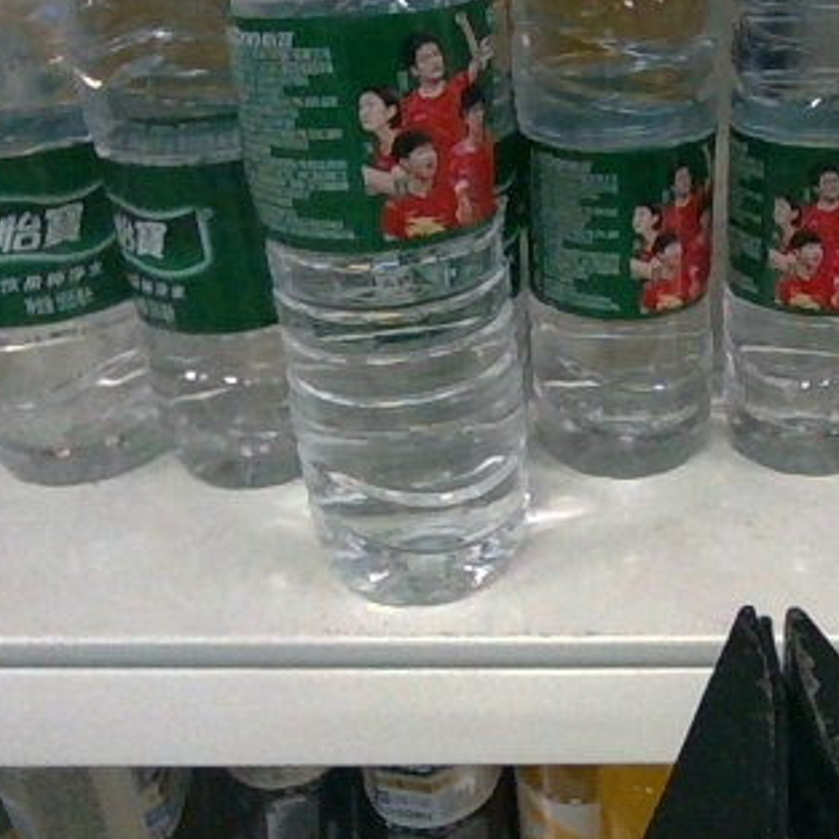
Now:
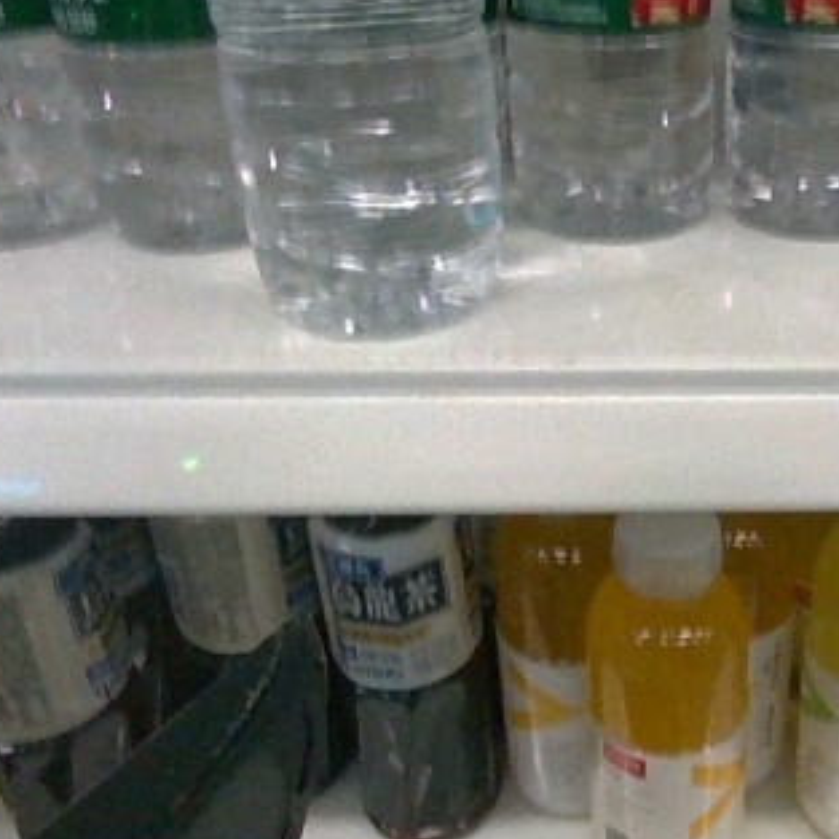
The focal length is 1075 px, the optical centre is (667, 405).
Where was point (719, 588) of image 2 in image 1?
hidden
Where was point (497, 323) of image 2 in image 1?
[526, 580]
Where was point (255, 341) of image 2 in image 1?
[318, 606]
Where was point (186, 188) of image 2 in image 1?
[246, 435]
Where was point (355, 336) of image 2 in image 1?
[404, 602]
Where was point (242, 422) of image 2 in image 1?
[309, 689]
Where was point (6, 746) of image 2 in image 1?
out of view
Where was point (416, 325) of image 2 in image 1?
[456, 590]
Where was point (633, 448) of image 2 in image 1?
[643, 710]
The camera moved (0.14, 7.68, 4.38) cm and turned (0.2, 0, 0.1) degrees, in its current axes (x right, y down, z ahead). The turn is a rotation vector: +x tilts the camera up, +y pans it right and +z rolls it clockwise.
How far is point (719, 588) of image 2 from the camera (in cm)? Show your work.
Same point in image 1: hidden, so can't triangulate
Depth ≈ 39.8 cm
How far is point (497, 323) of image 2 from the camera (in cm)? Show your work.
Same point in image 1: (526, 580)
Lens distortion: small
Without the rotation = (526, 580) rotated by (-0.2, 0, -0.1) degrees = (526, 584)
Disparity in y = 584 − 323 = 261 px
Pixels from centre = 584 − 405 = 179 px
Depth = (focal length × move down − pixels from centre × move ahead) ÷ disparity = (1075 × 7.68 − 179 × 4.38) ÷ 261 = (8256 − 784.02) ÷ 261 = 7471.98 ÷ 261 = 28.6 cm
